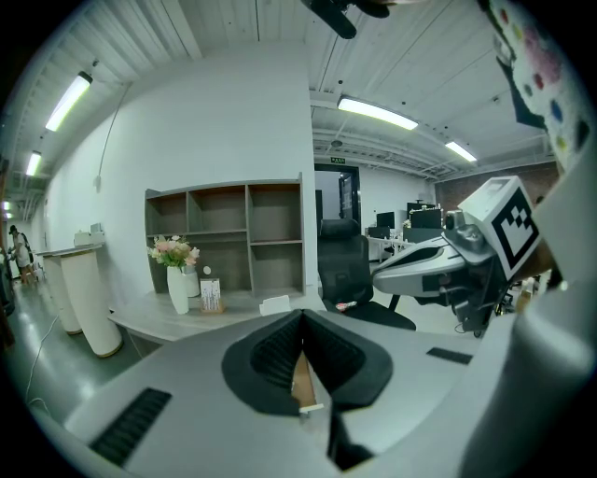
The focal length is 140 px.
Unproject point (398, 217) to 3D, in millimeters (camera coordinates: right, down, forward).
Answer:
(2738, -582, 3387)

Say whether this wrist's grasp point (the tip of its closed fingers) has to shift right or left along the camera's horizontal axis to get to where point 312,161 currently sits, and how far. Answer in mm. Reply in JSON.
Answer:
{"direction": "right", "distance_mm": 70}

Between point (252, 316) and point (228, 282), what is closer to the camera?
point (252, 316)

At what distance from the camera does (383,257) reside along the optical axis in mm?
3311

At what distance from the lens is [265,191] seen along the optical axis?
2.359 feet

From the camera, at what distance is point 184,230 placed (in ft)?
2.22

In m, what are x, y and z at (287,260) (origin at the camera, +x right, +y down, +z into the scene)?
(-0.064, 0.116, 0.773)

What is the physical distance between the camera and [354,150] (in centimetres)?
287.7

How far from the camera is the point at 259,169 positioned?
71.3 cm

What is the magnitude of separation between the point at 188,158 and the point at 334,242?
1164 mm

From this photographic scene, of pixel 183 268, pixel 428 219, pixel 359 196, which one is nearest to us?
pixel 183 268

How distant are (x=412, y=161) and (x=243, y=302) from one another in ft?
14.95

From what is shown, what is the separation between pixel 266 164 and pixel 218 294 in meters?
0.69

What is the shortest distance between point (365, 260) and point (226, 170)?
3.810 ft

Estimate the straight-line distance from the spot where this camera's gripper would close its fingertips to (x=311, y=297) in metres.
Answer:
0.59

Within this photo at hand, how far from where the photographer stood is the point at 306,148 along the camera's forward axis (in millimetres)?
728

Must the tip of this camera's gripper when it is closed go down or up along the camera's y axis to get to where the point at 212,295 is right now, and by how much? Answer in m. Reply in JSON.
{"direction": "down", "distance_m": 0.186}

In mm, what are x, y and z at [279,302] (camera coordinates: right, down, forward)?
(-66, 213, 441)

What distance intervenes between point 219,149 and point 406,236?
2.69 metres

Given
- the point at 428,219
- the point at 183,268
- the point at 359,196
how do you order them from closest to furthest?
the point at 183,268, the point at 428,219, the point at 359,196

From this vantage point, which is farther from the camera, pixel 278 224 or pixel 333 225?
pixel 333 225

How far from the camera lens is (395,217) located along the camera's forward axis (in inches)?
133.11

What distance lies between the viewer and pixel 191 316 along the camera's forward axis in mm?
451

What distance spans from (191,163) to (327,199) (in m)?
3.25

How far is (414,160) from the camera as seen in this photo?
9.037ft

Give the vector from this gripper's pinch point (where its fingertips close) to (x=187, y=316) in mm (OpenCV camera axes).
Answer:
(-470, 268, 335)

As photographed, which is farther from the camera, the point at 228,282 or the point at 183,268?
the point at 228,282
